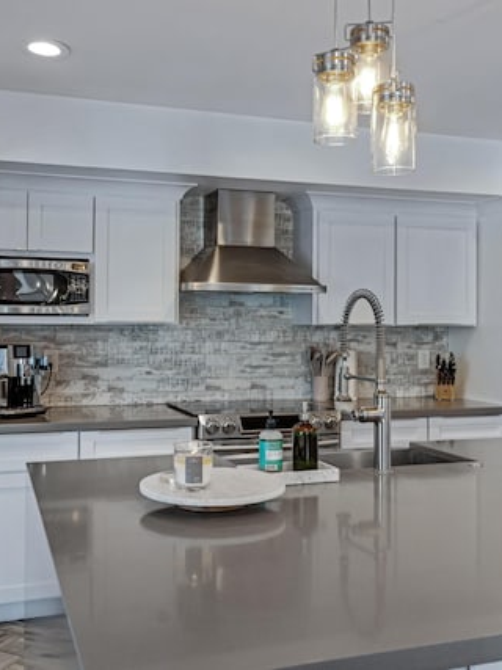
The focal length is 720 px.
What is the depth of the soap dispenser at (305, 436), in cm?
204.7
